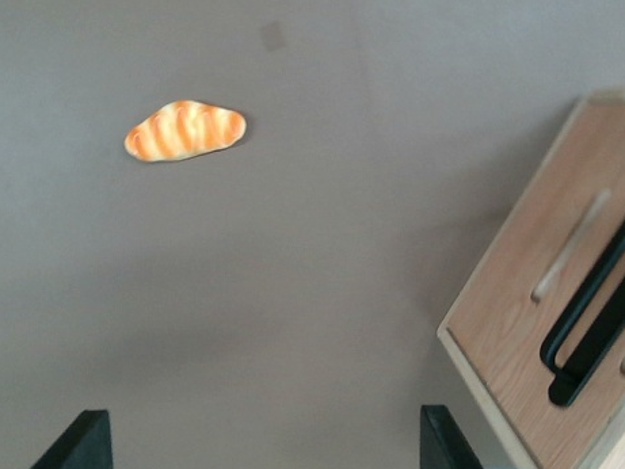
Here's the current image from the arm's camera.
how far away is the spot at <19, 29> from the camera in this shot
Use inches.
23.0 in

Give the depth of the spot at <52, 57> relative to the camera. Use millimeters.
592 mm

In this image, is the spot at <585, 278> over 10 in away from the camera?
Yes

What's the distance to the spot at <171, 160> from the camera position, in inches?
24.4 in

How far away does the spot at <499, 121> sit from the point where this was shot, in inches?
24.1 in

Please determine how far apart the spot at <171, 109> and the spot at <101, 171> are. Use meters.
0.117 m

